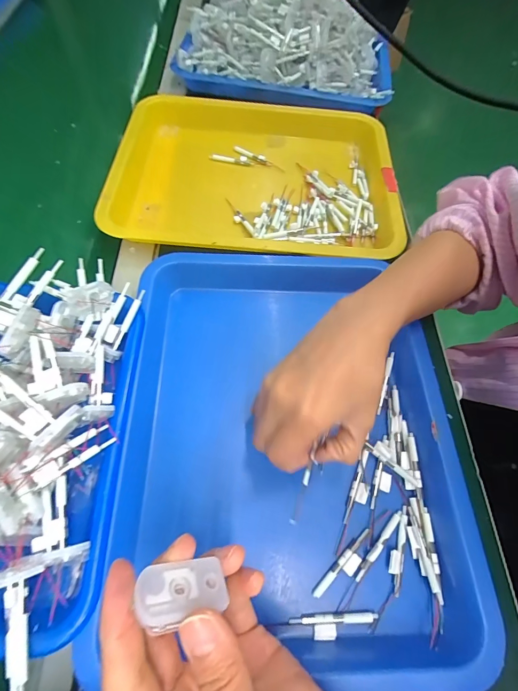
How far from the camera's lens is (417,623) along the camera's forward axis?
9.33 inches

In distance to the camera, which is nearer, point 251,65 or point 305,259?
point 305,259

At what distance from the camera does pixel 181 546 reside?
0.150 metres

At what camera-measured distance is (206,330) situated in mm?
346

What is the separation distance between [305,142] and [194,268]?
290 millimetres

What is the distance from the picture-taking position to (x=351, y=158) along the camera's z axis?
0.488 m

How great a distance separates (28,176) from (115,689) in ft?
4.138

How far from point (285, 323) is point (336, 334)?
13.0cm

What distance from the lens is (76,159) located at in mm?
1042

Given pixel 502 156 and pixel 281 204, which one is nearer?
pixel 281 204

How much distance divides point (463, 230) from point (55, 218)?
1196mm

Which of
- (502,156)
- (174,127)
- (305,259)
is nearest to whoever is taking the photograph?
(305,259)

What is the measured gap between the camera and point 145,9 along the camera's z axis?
2.970 feet

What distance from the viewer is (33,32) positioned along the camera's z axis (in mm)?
786

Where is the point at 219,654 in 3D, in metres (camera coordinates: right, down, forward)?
(-0.015, 0.114, 0.126)

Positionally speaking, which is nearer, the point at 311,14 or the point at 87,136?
the point at 311,14

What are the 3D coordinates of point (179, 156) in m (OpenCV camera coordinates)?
(-0.116, -0.273, 0.494)

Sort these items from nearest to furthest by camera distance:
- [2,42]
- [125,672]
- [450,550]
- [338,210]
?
[125,672], [450,550], [338,210], [2,42]

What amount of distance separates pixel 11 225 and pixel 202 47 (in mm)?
897

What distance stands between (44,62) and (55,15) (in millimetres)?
101

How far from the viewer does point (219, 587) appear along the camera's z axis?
5.71 inches

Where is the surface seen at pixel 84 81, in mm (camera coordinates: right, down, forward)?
(-466, -703, 910)

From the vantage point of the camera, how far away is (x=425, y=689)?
0.655 feet
